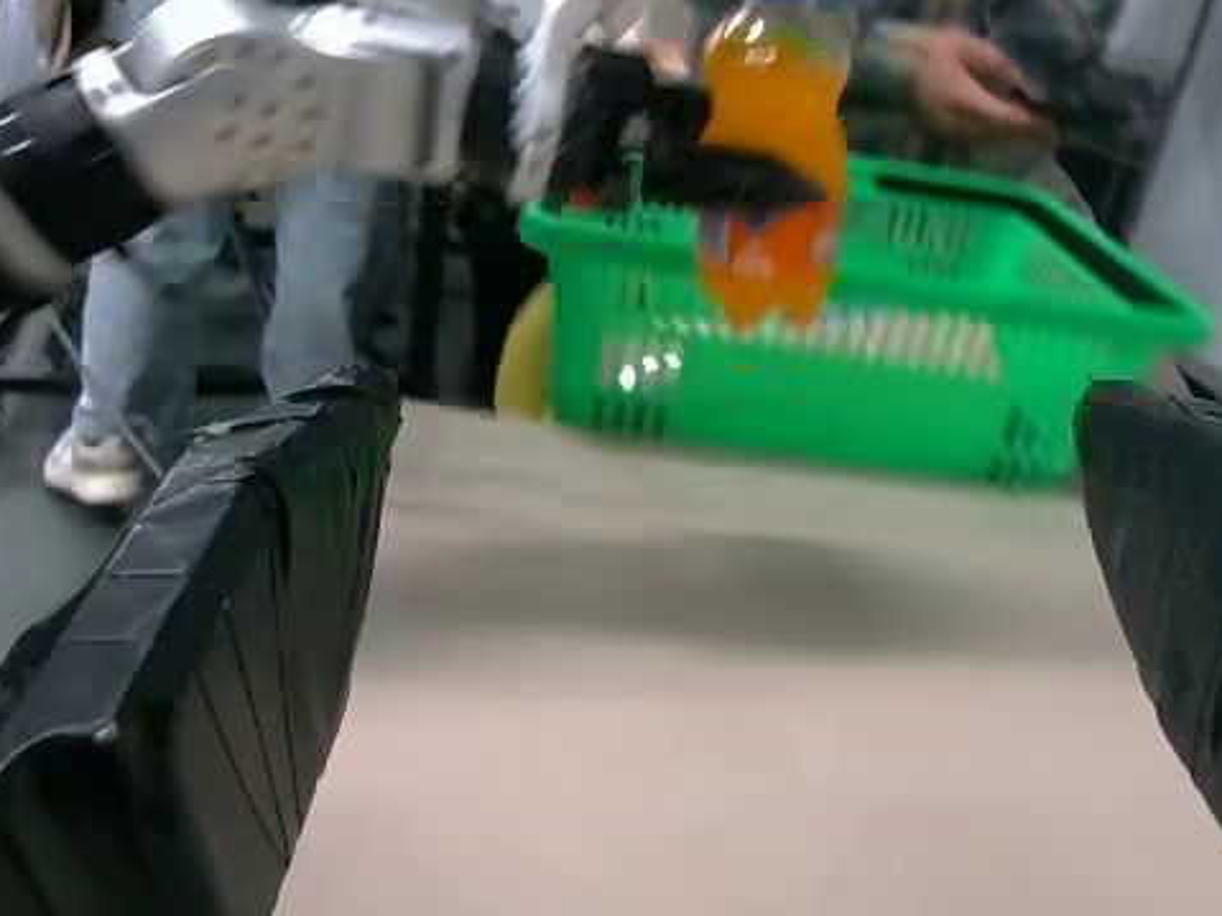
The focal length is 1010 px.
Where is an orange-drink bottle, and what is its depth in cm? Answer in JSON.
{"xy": [776, 57], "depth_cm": 39.4}
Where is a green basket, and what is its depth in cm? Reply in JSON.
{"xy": [929, 389], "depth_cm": 59.5}
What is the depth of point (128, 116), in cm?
33.4
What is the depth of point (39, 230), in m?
0.334
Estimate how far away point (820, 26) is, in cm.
40.1
